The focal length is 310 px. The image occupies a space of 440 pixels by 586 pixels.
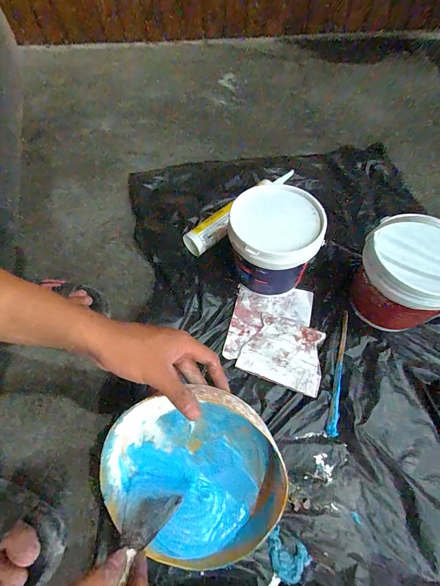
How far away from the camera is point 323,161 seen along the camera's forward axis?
63.0 cm

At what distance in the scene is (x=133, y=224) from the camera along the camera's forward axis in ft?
2.15

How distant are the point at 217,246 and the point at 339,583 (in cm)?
49.6

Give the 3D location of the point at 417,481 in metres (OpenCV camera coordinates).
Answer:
(0.248, 0.238, 0.384)

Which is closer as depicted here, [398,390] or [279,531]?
[279,531]

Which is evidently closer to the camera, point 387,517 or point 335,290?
point 387,517

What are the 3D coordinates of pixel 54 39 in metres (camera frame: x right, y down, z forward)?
(-0.544, -0.835, 1.004)

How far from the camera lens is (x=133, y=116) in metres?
0.87

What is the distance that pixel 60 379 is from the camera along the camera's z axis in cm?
48.5

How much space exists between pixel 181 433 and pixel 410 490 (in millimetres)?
295

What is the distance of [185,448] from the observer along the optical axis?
1.216 feet

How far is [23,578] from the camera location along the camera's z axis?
1.118ft

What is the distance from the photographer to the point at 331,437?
1.370 feet

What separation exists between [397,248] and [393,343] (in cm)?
15.4

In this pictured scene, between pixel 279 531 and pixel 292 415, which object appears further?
pixel 292 415

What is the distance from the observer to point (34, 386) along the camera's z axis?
1.581ft

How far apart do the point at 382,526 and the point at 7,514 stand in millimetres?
456

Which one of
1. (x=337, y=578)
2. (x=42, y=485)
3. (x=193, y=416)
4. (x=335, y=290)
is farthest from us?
(x=335, y=290)

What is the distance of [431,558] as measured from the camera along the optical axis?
0.35 m

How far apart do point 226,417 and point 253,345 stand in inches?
5.93

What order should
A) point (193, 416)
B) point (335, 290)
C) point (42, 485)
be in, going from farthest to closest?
point (335, 290) → point (42, 485) → point (193, 416)

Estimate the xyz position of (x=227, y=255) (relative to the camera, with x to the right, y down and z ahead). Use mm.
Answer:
(15, -71, 574)

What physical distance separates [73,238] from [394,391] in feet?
2.10
